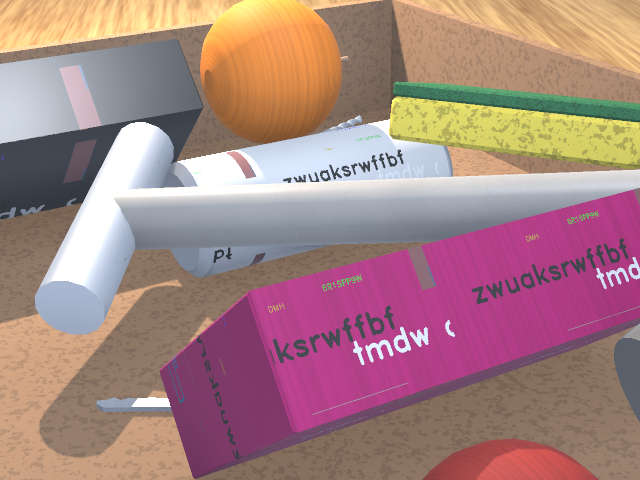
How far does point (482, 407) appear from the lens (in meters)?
0.39

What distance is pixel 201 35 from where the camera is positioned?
630 millimetres

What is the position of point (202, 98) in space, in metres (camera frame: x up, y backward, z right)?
(0.085, -0.645, -0.070)

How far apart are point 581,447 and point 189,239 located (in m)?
0.17

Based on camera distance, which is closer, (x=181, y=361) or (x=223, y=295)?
(x=181, y=361)

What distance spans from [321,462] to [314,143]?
179 millimetres

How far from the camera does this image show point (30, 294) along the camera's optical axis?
477 millimetres

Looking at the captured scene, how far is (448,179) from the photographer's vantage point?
1.355ft

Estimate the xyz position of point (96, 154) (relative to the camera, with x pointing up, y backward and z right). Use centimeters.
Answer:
(4.1, -52.2, -10.8)

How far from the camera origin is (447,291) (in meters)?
0.30

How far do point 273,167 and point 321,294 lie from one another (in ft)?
0.66

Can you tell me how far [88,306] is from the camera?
399 mm

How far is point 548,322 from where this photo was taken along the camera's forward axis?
0.31 metres

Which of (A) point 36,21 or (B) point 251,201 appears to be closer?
(B) point 251,201

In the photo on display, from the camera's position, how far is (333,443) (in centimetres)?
37.2

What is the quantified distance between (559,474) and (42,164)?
1.074 ft

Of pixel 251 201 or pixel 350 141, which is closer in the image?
pixel 251 201
